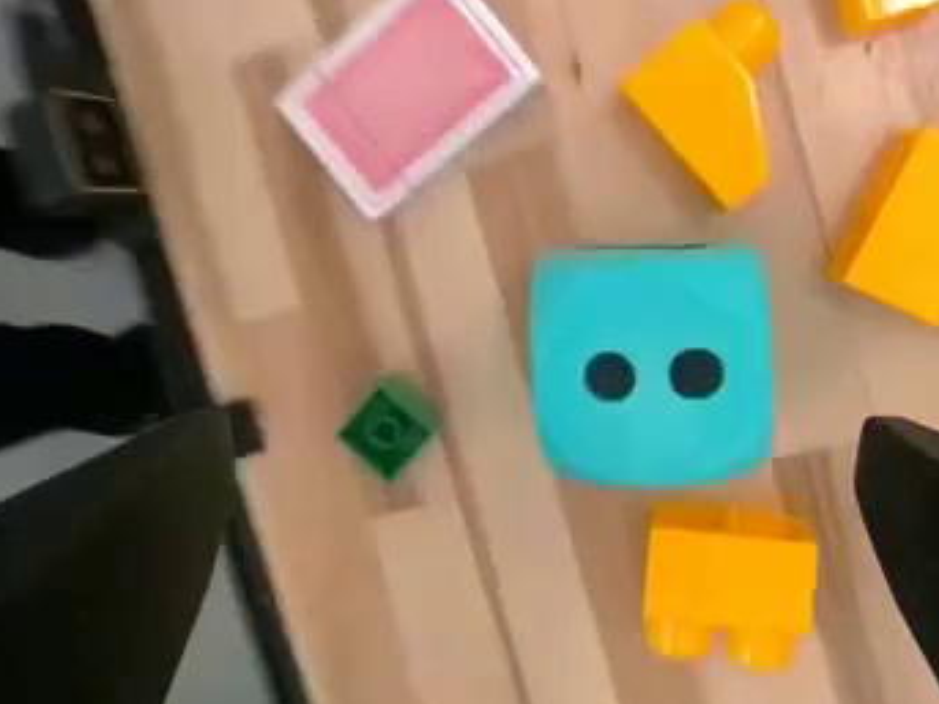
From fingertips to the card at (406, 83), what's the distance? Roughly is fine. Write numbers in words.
twenty-eight centimetres
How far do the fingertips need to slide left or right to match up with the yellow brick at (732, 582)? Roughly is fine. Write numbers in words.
nine centimetres to the right
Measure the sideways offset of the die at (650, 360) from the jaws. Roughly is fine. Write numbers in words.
five centimetres to the right
